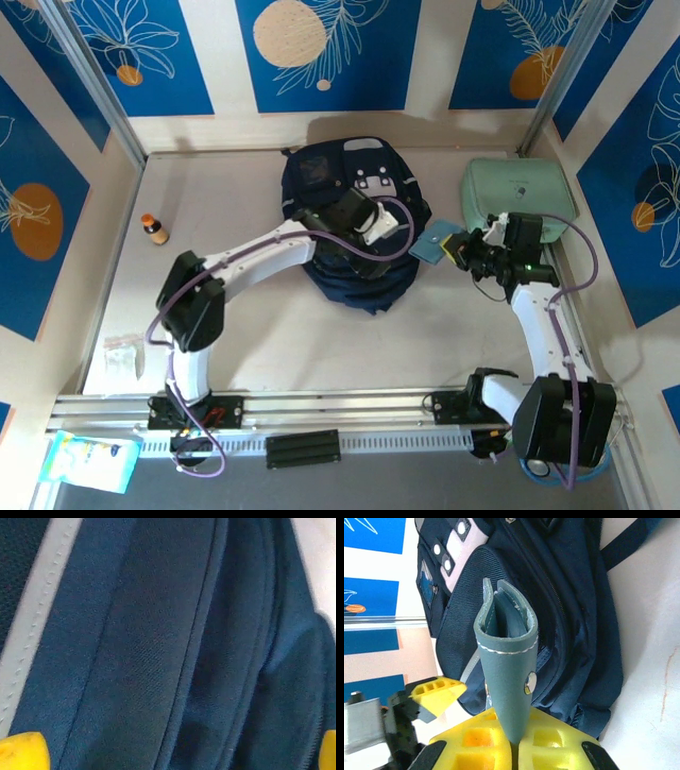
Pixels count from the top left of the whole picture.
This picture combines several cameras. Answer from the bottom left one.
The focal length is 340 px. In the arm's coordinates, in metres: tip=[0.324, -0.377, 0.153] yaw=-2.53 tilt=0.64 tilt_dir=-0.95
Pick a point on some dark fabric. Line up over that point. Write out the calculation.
Dark fabric: at (160, 632)
Spot straight below the gripper: (186, 725)
Gap right in the picture ≈ -0.008 m
Gap up in the picture ≈ 0.035 m
Picture right, in the arm's axes = (cos(yaw), sin(yaw)) = (cos(-2.53), sin(-2.53)) = (-0.819, -0.574)
Picture up, in the arm's axes = (-sin(yaw), cos(yaw)) = (0.574, -0.819)
Move = gap right × picture right + gap up × picture up = -0.008 × (-0.819, -0.574) + 0.035 × (0.574, -0.819) = (0.027, -0.024) m
New position = tip + move = (0.324, -0.377) + (0.027, -0.024) = (0.351, -0.401) m
Length of the move = √(0.027² + (-0.024)²) = 0.036 m
Already lined up (within 0.02 m)? 0.036 ≥ 0.02, so no
